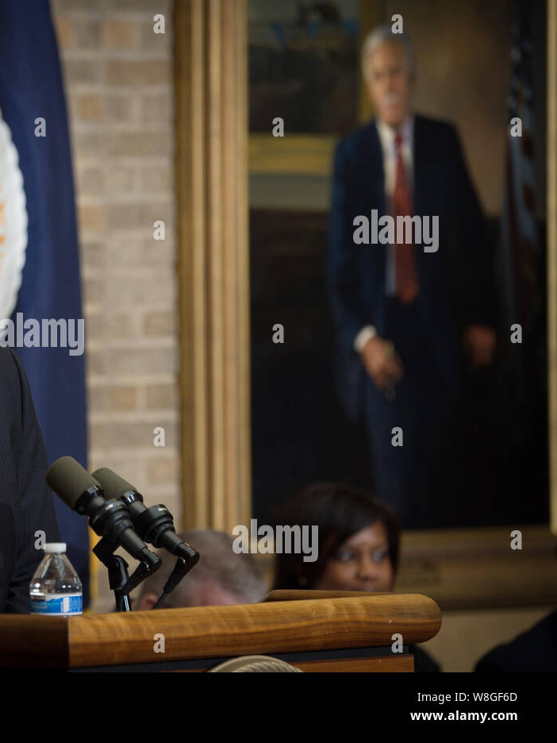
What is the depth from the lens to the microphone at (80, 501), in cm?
742.9
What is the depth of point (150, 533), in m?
7.421
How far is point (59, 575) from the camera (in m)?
7.601
